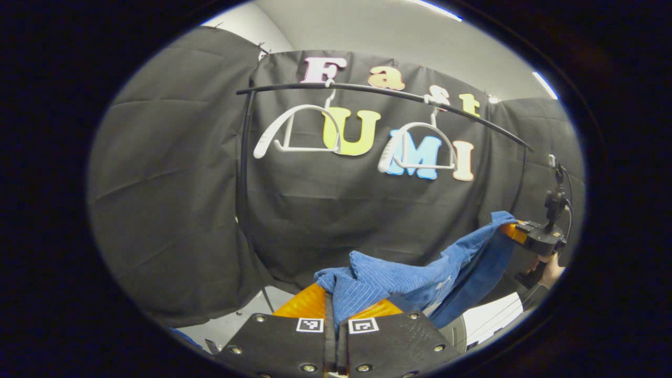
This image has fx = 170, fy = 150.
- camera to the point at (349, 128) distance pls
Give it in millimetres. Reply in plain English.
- The point at (349, 128) lies at roughly 890 millimetres from the camera.
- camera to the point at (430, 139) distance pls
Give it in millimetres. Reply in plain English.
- The point at (430, 139) lies at roughly 868 millimetres from the camera.
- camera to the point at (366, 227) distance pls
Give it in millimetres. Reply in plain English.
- The point at (366, 227) lies at roughly 954 millimetres from the camera.
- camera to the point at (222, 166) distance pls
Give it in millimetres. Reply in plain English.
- The point at (222, 166) lies at roughly 789 millimetres from the camera.
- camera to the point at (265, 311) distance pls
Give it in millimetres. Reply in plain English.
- The point at (265, 311) lies at roughly 866 millimetres from the camera.
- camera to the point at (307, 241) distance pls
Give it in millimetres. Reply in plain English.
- The point at (307, 241) lies at roughly 1002 millimetres from the camera.
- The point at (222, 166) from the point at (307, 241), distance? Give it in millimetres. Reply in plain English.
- In the real scene, the point at (222, 166) and the point at (307, 241) are separated by 732 millimetres, point to point.
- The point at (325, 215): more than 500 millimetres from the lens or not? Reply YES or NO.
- YES
